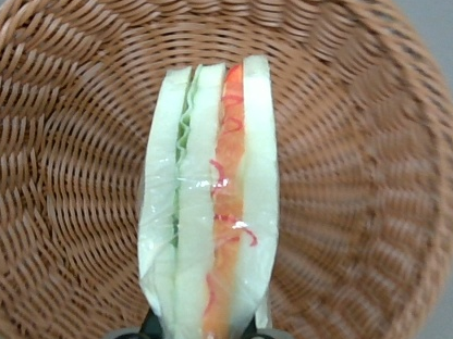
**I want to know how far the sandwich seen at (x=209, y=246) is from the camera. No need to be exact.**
0.13 m

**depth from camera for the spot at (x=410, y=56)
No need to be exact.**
0.21 m

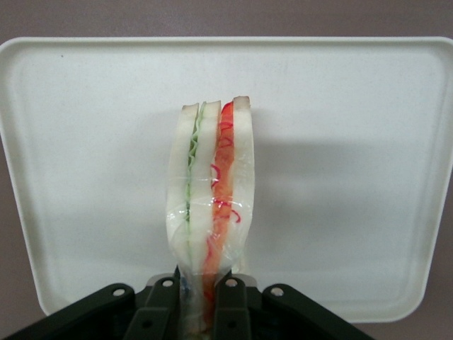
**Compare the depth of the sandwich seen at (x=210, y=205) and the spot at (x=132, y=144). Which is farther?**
the spot at (x=132, y=144)

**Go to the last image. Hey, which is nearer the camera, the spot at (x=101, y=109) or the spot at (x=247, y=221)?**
the spot at (x=247, y=221)

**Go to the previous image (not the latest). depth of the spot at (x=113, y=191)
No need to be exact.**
0.28 m

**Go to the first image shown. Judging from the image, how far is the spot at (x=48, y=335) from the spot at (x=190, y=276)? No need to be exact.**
0.19 m

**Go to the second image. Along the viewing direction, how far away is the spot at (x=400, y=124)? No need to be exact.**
0.24 m

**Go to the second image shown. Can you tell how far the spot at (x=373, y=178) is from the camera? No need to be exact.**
0.25 m

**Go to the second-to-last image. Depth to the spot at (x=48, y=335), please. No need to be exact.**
0.27 m

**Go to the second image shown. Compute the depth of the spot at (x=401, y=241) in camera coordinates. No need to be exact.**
0.27 m

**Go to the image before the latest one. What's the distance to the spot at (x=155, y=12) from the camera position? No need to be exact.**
0.25 m

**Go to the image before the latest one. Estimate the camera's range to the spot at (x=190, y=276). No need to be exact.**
0.13 m

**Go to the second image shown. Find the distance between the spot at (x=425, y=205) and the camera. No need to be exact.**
0.26 m

